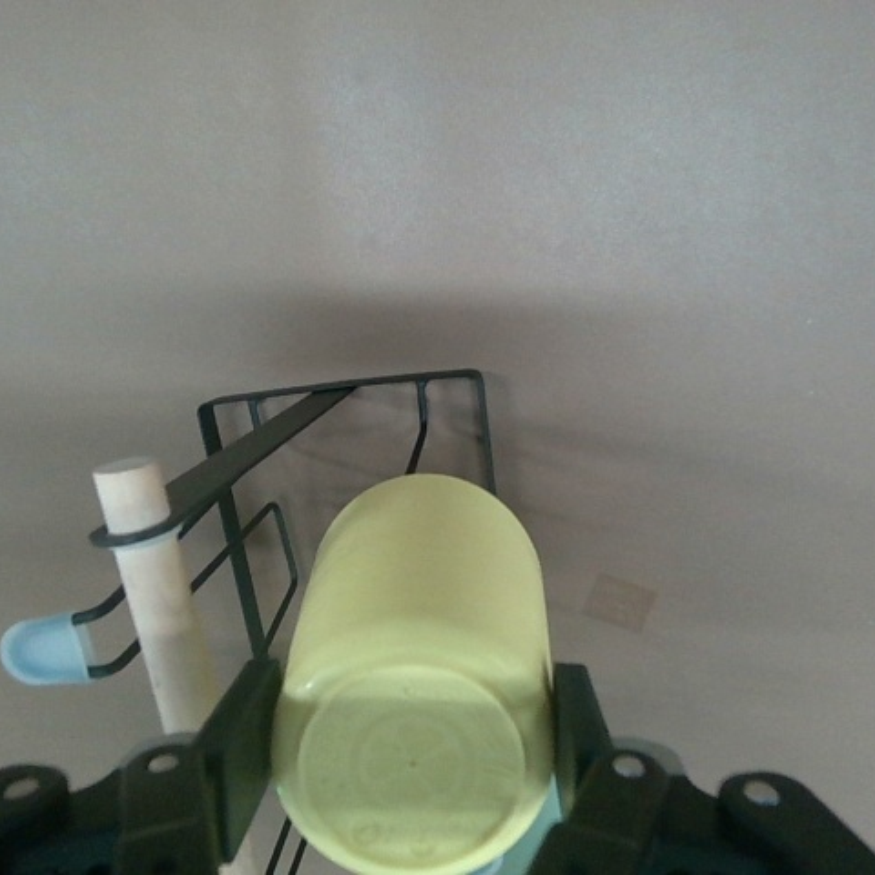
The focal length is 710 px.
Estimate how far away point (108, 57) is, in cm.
29.4
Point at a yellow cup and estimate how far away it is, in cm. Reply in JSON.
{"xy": [412, 724], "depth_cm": 13.6}
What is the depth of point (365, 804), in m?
0.139
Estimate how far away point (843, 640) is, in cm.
32.8
